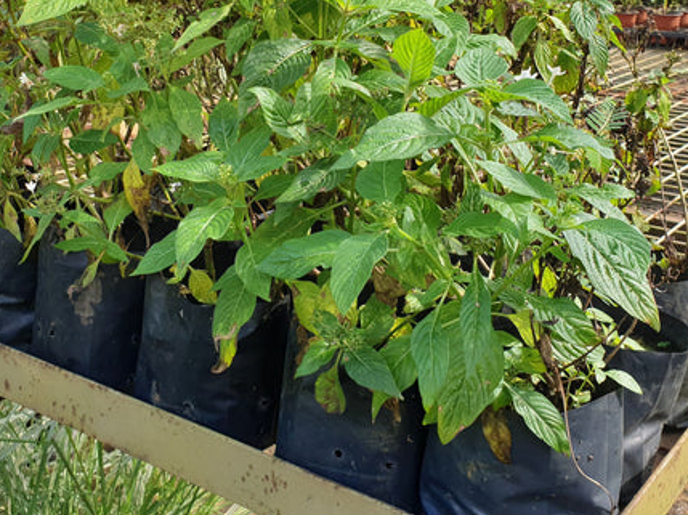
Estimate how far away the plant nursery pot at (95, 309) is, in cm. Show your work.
Opposite edges: (43, 241), (127, 392)
Physical size ≈ 24.0 cm
Size in the image = √((127 - 43)² + (392 - 241)²) = 173 px
Focal length ≈ 940 px
Distance = focal length × physical size / size in the image = 940 × 24.0 / 173 = 130.4 cm
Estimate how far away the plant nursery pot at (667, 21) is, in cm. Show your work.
Opposite edges: (652, 22), (681, 22)
Physical size ≈ 19.3 cm
Size in the image = 681 - 652 = 29 px
Distance = focal length × physical size / size in the image = 940 × 19.3 / 29 = 625.6 cm
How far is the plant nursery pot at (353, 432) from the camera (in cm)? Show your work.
Opposite edges: (292, 320), (416, 513)
Physical size ≈ 25.0 cm
Size in the image = √((416 - 292)² + (513 - 320)²) = 229 px
Distance = focal length × physical size / size in the image = 940 × 25.0 / 229 = 102.6 cm
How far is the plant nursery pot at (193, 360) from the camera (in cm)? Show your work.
Opposite edges: (272, 302), (253, 447)
Physical size ≈ 18.4 cm
Size in the image = √((272 - 253)² + (447 - 302)²) = 146 px
Distance = focal length × physical size / size in the image = 940 × 18.4 / 146 = 118.5 cm
